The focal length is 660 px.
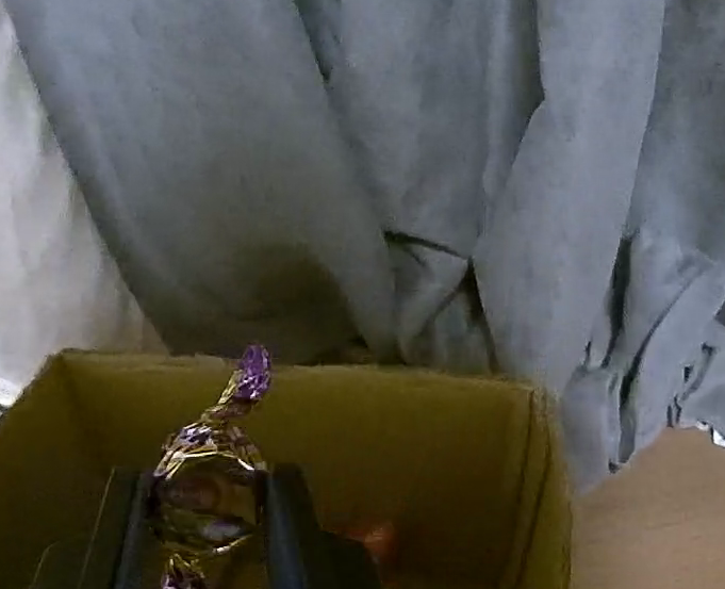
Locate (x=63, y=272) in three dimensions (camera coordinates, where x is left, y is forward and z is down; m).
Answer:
(0.166, 0.339, -0.013)

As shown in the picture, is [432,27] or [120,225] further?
[120,225]

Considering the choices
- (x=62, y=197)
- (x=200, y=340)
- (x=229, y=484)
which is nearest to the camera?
(x=229, y=484)

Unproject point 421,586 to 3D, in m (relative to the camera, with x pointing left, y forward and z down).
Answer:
(-0.037, 0.326, 0.153)

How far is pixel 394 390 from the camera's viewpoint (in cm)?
26.9

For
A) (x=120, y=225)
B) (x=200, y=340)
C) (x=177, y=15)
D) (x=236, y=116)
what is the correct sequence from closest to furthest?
(x=177, y=15) → (x=236, y=116) → (x=120, y=225) → (x=200, y=340)

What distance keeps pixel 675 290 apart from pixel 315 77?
209 mm

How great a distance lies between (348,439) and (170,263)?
170mm

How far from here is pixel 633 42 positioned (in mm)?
223

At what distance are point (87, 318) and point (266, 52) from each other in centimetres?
19.6

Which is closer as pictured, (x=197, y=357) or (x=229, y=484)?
(x=229, y=484)

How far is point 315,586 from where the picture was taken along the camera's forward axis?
85 mm

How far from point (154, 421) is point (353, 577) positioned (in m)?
0.235

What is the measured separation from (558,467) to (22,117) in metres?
0.302

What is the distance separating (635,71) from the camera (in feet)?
0.760

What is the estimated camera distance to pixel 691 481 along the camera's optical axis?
0.387 meters

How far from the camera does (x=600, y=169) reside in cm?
25.5

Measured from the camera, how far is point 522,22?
0.262 m

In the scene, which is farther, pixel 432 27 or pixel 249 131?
pixel 249 131

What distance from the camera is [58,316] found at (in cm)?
34.7

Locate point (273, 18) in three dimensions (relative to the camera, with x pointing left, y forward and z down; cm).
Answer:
(3.2, 24.9, -11.2)

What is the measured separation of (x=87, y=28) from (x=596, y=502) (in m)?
0.399

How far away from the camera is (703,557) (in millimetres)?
337
